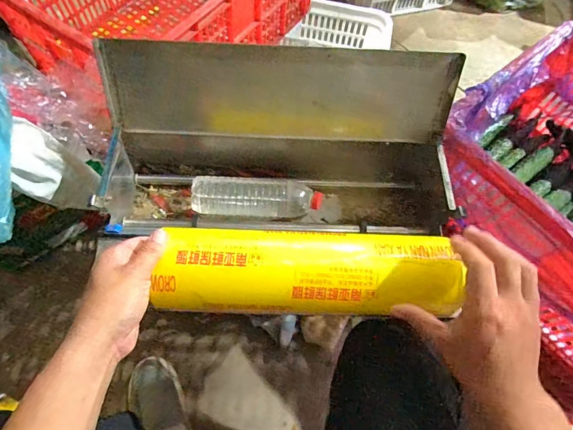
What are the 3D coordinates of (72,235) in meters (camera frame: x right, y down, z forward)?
(-0.524, 0.051, 0.910)

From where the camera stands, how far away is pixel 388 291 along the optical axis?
1.386 feet

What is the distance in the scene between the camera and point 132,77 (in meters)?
0.54

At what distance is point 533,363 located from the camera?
0.35m

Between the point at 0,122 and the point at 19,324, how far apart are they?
20.14 inches

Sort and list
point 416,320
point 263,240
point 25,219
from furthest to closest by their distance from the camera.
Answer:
point 25,219
point 263,240
point 416,320

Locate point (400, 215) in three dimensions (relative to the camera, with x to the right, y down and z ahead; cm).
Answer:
(20.3, 0.1, 66.1)

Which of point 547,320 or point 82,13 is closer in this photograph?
point 547,320

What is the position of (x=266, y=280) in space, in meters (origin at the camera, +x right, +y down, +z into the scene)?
(-0.022, 0.074, 0.418)

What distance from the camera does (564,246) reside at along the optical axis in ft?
1.72

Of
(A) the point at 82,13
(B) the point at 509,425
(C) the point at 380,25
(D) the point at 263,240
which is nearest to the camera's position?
(B) the point at 509,425

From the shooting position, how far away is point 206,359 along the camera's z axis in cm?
83.6

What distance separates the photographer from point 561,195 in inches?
29.14

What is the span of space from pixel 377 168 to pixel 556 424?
0.45 m

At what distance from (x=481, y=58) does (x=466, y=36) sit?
17.0 centimetres

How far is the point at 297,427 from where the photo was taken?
2.587 feet

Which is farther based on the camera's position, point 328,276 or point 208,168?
point 208,168

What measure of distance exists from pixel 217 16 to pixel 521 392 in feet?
2.32

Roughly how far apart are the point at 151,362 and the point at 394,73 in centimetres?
74.2

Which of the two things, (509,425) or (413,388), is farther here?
(413,388)

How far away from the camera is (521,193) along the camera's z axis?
20.95 inches

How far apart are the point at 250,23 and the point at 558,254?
0.71 meters

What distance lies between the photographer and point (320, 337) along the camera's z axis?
0.82m
